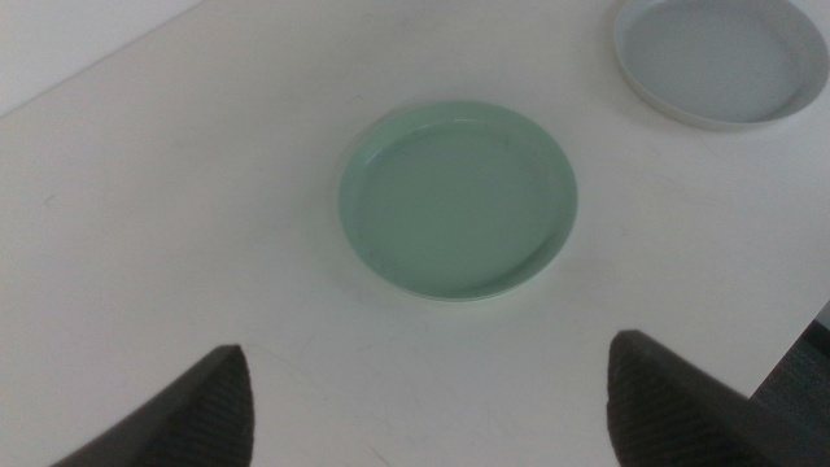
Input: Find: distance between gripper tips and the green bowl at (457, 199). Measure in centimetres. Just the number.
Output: 36.9
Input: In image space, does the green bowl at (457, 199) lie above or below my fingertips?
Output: above
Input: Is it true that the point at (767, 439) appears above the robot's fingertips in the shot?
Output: no
